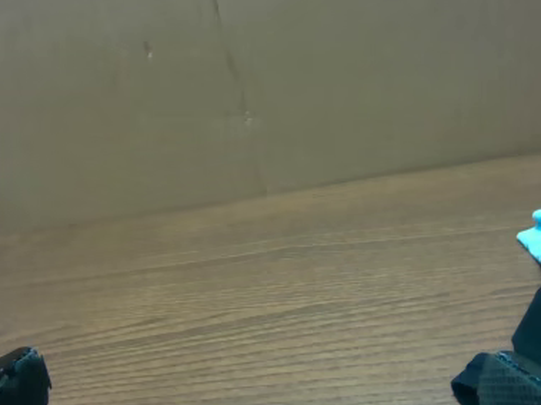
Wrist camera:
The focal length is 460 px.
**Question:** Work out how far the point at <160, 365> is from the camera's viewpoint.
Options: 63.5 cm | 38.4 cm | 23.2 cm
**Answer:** 38.4 cm

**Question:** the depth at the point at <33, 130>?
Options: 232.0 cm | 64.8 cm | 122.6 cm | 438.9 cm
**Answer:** 64.8 cm

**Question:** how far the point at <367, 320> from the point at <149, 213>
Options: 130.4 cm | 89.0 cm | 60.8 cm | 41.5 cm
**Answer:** 41.5 cm

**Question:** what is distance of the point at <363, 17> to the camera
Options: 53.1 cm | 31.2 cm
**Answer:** 53.1 cm

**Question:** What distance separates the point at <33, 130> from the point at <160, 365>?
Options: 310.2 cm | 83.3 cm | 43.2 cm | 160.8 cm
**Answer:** 43.2 cm

